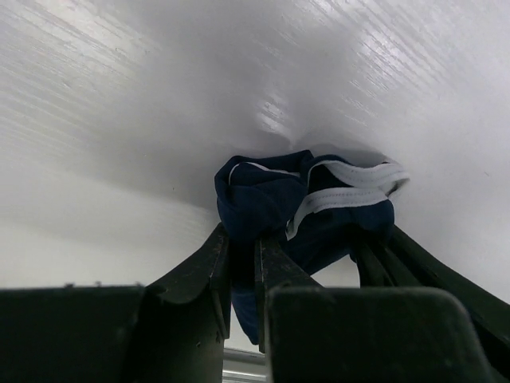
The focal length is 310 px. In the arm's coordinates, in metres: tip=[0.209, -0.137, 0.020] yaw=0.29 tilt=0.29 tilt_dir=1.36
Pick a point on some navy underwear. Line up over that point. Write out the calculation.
Navy underwear: pixel (267, 199)
Spot straight below the gripper: (241, 211)
Error right in the image ≈ 0.009 m
Error up in the image ≈ 0.023 m
Image right, in the arm's axes = (cos(yaw), sin(yaw)) = (cos(0.29), sin(0.29)) = (0.958, 0.286)
Image up, in the arm's axes = (-sin(yaw), cos(yaw)) = (-0.286, 0.958)
Move = error right * image right + error up * image up = 0.009 * (0.958, 0.286) + 0.023 * (-0.286, 0.958) = (0.002, 0.025) m
New position = tip + move = (0.209, -0.137) + (0.002, 0.025) = (0.211, -0.112) m
Length of the move = sqrt(0.002^2 + 0.025^2) = 0.025 m
Lined up before moving (within 0.02 m)? 0.025 >= 0.02, so no
